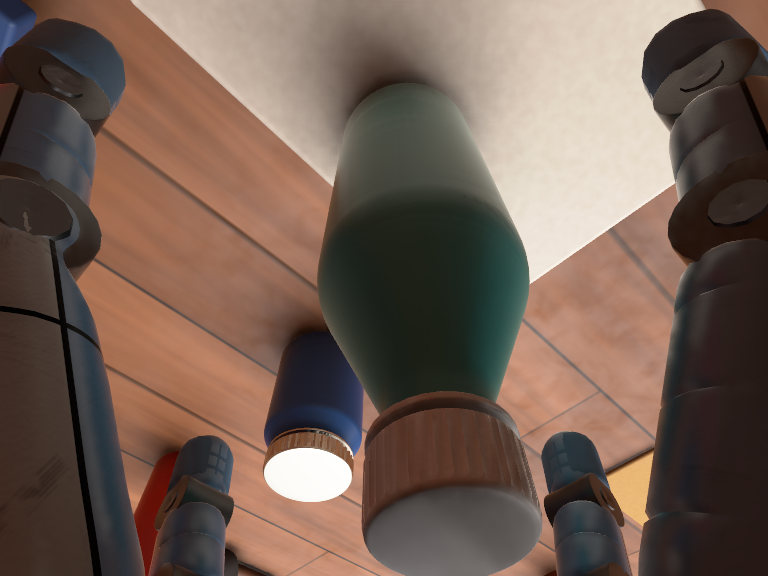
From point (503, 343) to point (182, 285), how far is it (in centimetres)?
32.2

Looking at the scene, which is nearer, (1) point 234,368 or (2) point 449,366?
(2) point 449,366

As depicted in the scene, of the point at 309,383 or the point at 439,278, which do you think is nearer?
the point at 439,278

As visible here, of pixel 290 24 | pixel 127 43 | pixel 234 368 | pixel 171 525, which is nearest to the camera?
pixel 171 525

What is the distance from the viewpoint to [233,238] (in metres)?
0.35

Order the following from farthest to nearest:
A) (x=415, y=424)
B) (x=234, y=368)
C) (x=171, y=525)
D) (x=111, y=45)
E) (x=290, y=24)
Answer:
(x=234, y=368)
(x=290, y=24)
(x=171, y=525)
(x=111, y=45)
(x=415, y=424)

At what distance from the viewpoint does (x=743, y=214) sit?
0.06m

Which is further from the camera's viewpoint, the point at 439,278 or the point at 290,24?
the point at 290,24

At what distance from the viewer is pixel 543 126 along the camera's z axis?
0.22 meters

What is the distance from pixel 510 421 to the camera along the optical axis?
87mm

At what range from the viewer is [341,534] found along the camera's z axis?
565 mm

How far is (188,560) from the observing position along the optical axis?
0.409ft

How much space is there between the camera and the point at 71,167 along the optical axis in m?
0.07

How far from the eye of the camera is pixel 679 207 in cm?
6.9

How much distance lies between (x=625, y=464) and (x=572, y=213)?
35.1 centimetres

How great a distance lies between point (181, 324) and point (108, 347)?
0.07 metres

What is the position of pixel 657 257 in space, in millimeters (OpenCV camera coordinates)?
(196, -22, 365)

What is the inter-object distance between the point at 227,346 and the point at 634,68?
33.4 cm

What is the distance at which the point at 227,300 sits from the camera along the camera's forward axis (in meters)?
0.38

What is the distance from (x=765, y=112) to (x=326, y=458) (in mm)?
294

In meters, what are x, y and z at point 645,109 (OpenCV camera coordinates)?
(0.112, -0.077, 0.218)

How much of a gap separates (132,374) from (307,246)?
19.9cm

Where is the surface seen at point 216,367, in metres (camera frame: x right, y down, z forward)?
(-0.139, 0.066, 0.423)
